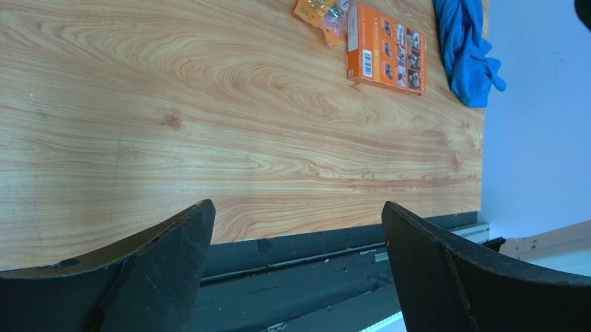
the orange Gillette box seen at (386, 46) lateral displacement relative to the gripper (centimeters; use signs: + is right) ... 12.3
forward distance from the gripper tips along the gripper's pointing direction to the orange Gillette box (centimeters) ... 33.2
